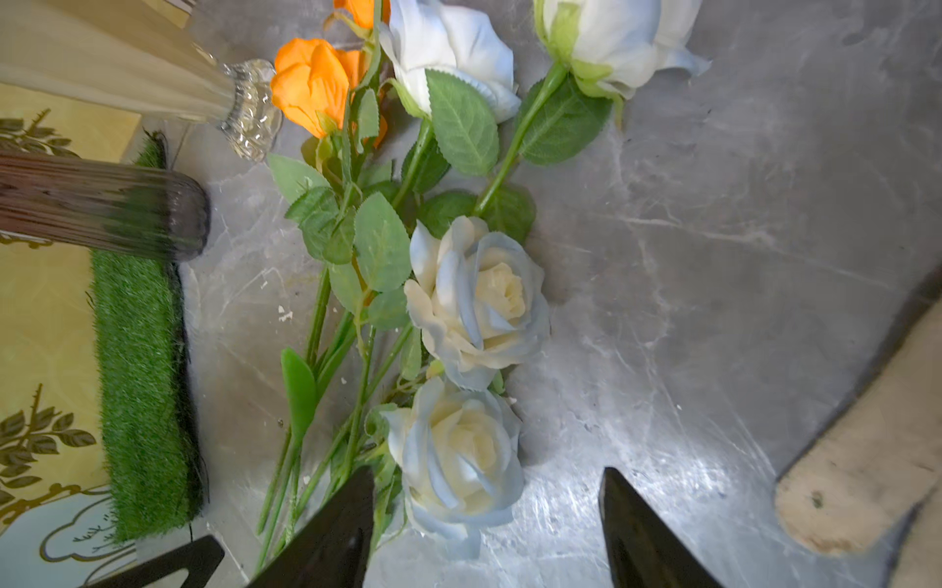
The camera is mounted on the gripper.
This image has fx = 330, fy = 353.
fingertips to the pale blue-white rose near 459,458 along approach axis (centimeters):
4
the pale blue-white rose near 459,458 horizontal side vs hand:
left
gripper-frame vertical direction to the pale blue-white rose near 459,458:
down
